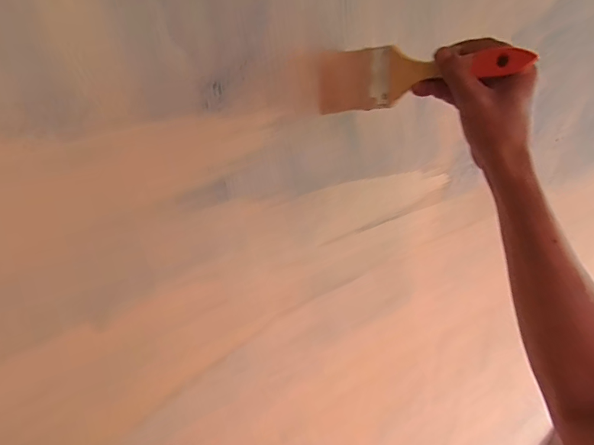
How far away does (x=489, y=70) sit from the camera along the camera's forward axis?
0.34 m

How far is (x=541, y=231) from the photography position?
345mm

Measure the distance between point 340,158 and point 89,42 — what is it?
0.30 m

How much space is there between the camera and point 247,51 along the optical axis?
0.37 metres

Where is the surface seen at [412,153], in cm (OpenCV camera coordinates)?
(17.3, -10.4, 57.3)

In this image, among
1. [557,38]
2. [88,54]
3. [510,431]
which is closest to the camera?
[88,54]

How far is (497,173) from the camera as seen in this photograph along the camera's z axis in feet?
1.17

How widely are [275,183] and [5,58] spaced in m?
0.26

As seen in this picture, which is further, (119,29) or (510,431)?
(510,431)

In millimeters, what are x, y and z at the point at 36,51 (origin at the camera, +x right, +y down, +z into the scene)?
(-197, -130, 290)

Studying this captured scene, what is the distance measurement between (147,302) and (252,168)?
18.1 cm

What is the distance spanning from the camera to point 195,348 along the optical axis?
0.45 meters

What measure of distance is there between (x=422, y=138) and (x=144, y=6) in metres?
0.40

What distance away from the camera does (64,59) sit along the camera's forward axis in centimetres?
30.1

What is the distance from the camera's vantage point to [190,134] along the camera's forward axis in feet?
1.22

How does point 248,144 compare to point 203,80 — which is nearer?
point 203,80

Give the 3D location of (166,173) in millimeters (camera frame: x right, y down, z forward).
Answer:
(-127, -47, 371)

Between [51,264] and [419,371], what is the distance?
0.77 m

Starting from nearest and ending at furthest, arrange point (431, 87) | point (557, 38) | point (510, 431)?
1. point (431, 87)
2. point (557, 38)
3. point (510, 431)

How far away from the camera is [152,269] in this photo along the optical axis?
388 mm

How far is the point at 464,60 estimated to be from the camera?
0.34 metres

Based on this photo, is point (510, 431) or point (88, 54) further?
point (510, 431)

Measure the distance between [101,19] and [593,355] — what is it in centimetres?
51.2
